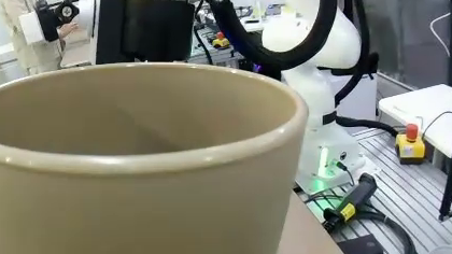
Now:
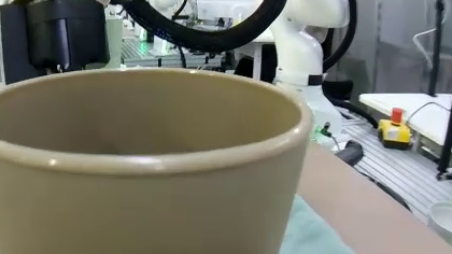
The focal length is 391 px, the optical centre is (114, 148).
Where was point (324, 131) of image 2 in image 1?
[340, 164]
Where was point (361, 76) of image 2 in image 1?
[387, 35]
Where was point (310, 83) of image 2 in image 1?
[324, 122]
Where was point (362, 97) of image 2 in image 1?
[380, 104]
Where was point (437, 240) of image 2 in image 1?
out of view
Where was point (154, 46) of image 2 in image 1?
hidden
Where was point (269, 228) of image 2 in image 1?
on the gripper
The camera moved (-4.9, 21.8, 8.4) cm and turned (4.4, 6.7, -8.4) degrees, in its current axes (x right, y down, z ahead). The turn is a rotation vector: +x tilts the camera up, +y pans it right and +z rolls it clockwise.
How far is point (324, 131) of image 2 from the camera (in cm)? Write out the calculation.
Match in image 1: (340, 164)
Lens distortion: too large to triangulate
Estimated depth ≈ 81.9 cm
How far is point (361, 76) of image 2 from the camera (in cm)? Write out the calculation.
Match in image 1: (387, 35)
Lens distortion: too large to triangulate
Estimated depth ≈ 315.1 cm
